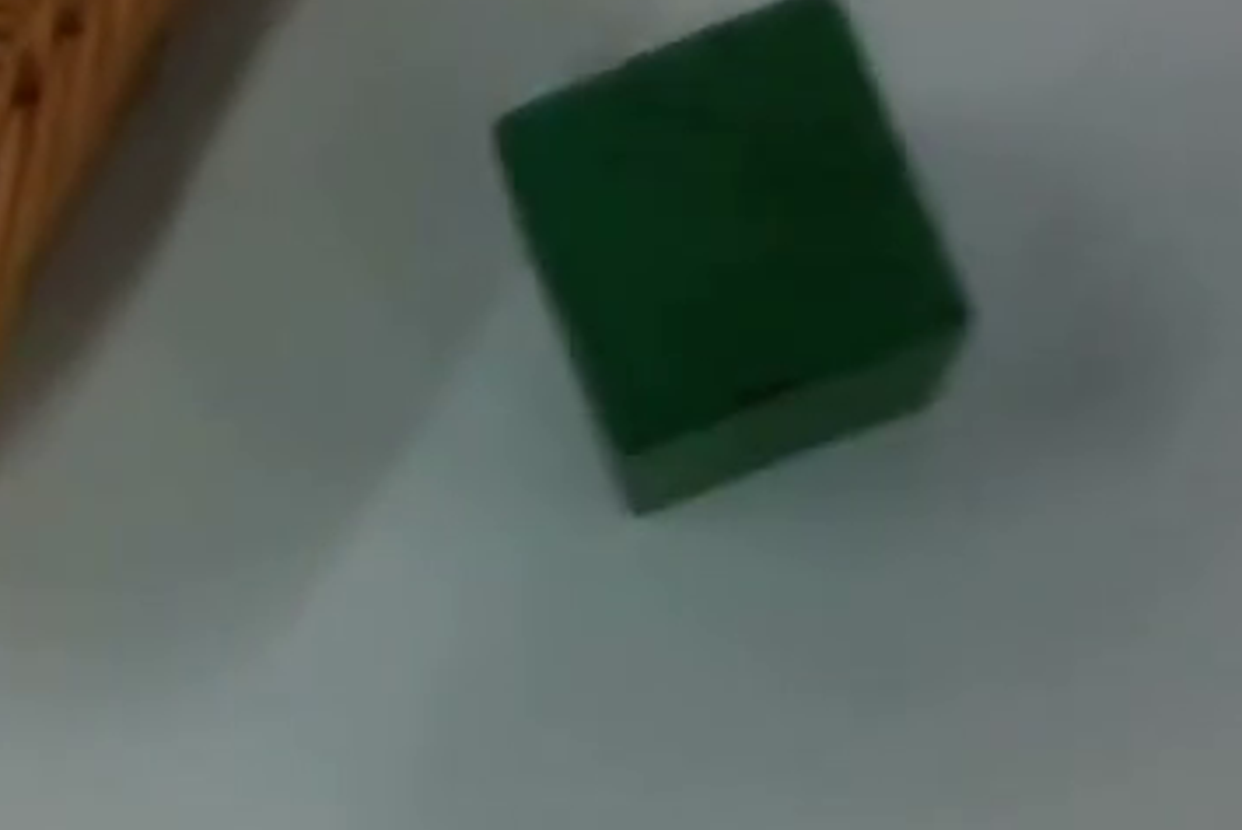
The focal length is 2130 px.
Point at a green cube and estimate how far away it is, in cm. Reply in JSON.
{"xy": [725, 222], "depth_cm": 27.4}
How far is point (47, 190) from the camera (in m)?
0.273
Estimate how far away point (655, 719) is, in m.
0.316
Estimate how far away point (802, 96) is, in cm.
27.6
